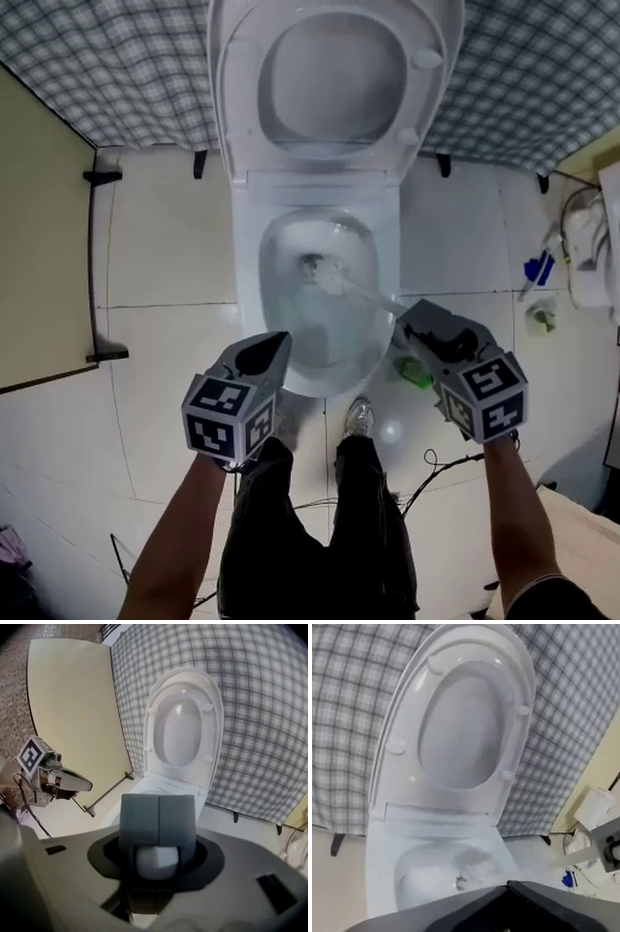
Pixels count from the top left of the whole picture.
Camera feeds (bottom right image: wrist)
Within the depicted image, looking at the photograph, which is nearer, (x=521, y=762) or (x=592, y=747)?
(x=521, y=762)

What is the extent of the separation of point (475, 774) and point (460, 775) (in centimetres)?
4.6

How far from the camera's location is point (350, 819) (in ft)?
2.29

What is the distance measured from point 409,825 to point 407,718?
245mm

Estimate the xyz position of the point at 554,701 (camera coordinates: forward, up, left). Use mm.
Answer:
(700, 392, -417)

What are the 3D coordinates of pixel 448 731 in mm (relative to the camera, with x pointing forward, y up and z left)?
(435, 123, 47)

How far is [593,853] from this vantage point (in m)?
0.17

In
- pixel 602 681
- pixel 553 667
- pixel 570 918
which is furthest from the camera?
pixel 602 681

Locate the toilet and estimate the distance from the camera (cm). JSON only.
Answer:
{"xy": [458, 726], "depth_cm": 43.8}

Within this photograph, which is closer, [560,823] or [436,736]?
[436,736]

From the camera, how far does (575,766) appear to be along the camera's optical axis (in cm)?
97.8

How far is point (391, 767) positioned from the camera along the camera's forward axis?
368 mm

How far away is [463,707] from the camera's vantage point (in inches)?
16.79

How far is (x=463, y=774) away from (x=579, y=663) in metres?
0.82

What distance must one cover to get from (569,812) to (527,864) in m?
0.66

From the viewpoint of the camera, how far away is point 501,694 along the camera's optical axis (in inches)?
16.79

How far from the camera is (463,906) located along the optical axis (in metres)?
0.07

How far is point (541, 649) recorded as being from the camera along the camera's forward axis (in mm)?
562
